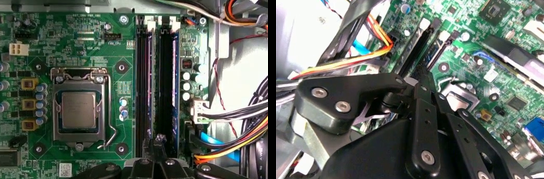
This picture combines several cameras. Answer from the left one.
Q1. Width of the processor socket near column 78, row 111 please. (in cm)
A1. about 3.0 centimetres

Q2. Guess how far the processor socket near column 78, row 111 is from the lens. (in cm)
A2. about 18.2 centimetres

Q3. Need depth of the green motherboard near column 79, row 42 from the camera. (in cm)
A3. about 18.7 centimetres

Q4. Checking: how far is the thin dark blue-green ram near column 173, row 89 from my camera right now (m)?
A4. about 0.173 metres

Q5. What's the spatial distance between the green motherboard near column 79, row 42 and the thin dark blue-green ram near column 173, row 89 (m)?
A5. about 0.094 metres

